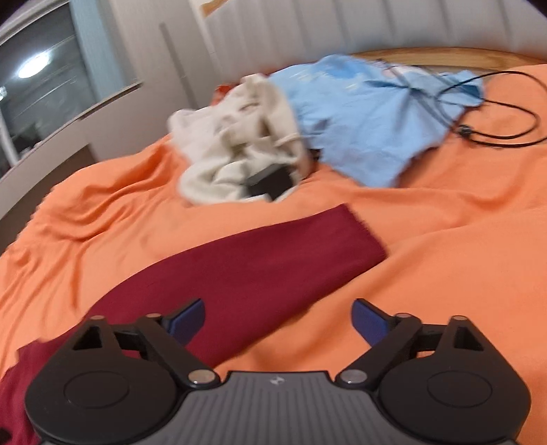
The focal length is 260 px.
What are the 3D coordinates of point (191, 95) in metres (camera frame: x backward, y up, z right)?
(-1.586, 0.890, -0.568)

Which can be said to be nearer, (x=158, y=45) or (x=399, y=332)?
(x=399, y=332)

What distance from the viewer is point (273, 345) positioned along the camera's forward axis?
174mm

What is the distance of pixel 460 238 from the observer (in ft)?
0.58

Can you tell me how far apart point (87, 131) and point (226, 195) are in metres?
1.48

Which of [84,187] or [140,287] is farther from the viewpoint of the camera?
[84,187]

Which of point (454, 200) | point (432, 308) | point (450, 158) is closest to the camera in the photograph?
point (432, 308)

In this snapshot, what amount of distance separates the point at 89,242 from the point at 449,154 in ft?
2.23

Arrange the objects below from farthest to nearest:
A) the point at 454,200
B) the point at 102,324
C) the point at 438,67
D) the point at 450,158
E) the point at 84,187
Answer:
the point at 84,187 > the point at 438,67 > the point at 450,158 > the point at 454,200 > the point at 102,324

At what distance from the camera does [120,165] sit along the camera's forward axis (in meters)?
0.61

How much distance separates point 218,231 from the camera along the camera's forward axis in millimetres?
275

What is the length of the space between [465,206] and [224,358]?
26.4 centimetres

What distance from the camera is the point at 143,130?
4.807 feet

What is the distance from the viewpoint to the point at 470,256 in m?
0.16

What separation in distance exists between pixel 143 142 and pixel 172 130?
973 millimetres

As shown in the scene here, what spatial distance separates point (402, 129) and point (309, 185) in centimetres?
14.6

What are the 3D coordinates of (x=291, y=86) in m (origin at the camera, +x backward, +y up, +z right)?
(-0.446, 0.261, 0.034)

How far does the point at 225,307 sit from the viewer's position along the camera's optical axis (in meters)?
0.21

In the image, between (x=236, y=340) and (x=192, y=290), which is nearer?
(x=236, y=340)

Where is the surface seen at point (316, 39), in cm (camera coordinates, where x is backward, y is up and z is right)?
(-69.2, 60.6, 13.5)

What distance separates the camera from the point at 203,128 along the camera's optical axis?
64.6cm

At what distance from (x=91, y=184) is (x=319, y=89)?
1.999 feet

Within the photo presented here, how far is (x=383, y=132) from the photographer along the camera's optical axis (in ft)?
0.95
